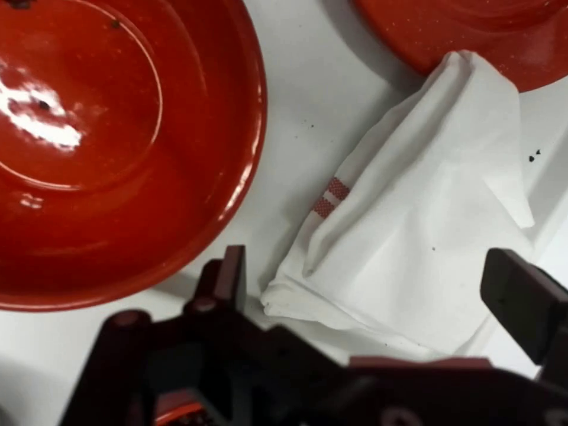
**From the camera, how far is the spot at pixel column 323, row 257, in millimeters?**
232

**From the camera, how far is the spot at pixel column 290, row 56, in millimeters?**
238

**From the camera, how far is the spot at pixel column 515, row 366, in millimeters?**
396

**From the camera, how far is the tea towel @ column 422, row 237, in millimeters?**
241

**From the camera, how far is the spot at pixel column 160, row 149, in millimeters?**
225

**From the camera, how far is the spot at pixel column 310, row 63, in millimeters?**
241

